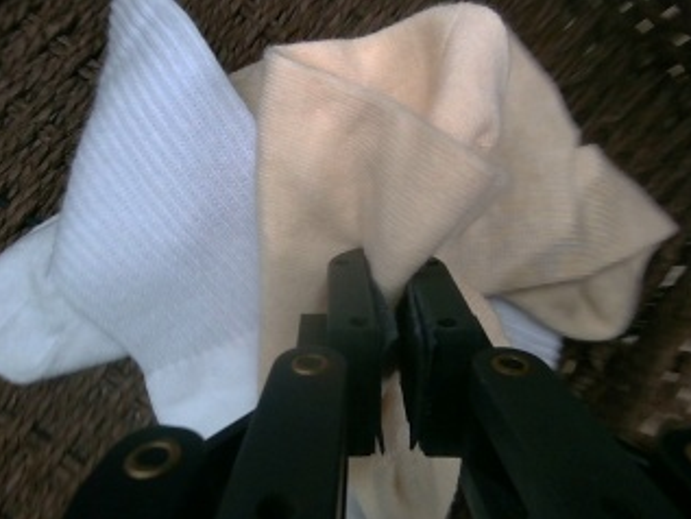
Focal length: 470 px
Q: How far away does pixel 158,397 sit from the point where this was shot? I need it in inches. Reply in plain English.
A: The depth of pixel 158,397 is 5 inches.
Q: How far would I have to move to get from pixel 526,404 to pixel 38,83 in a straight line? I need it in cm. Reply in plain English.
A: The direct distance between pixel 526,404 and pixel 38,83 works out to 17 centimetres.
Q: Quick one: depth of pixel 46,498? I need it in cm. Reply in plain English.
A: In this image, the depth of pixel 46,498 is roughly 14 centimetres.
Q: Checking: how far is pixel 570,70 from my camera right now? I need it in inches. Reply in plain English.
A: Pixel 570,70 sits 7 inches from the camera.
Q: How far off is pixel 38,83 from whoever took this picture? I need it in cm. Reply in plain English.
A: The camera sees pixel 38,83 at a depth of 15 centimetres.
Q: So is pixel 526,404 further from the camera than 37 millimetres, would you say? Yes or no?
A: yes
